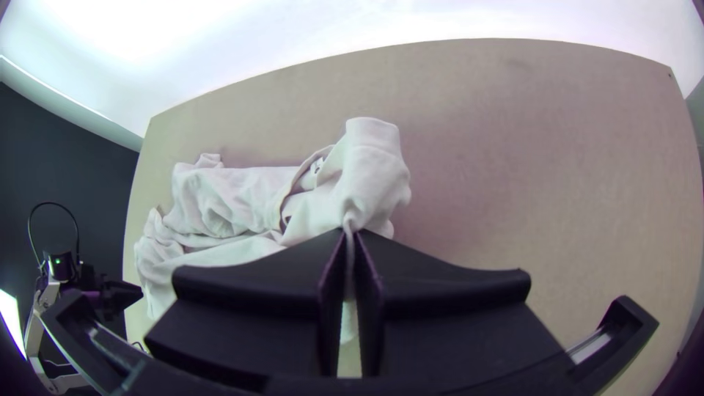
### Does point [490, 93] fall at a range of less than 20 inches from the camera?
Yep.

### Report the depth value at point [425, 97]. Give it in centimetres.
About 24.5 centimetres.

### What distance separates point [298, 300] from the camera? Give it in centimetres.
About 3.6 centimetres.

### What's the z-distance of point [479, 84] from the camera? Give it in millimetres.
About 223 millimetres.

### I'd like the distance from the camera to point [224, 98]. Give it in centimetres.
About 40.4 centimetres.

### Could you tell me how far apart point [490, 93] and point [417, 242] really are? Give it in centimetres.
About 16.1 centimetres.

